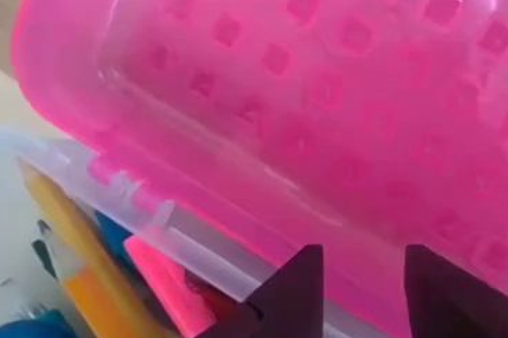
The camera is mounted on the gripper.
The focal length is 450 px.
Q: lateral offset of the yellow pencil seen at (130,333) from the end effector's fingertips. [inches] 2.4 in left
